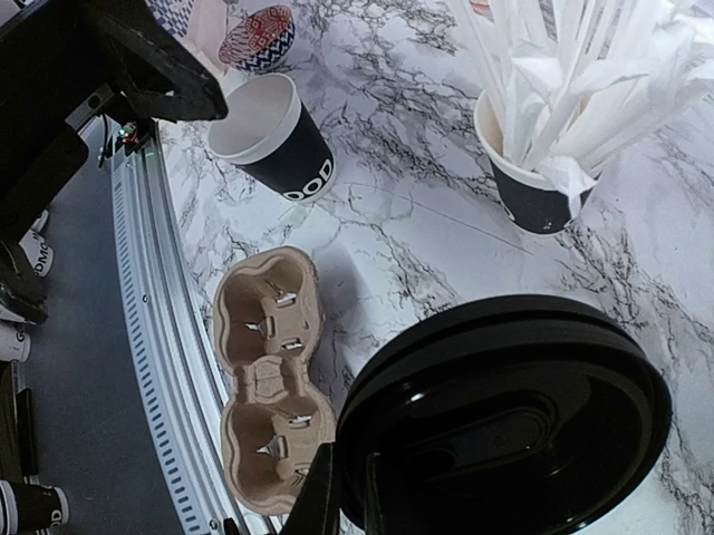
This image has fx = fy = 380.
Depth to point column 408, row 137, please. Round it.
0.36 m
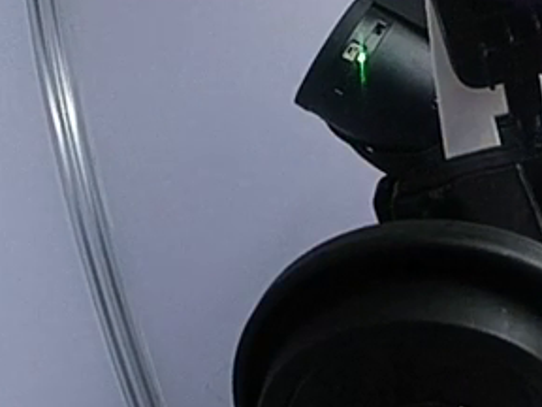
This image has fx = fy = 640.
Depth to point column 68, row 379, please. Round it.
0.73 m
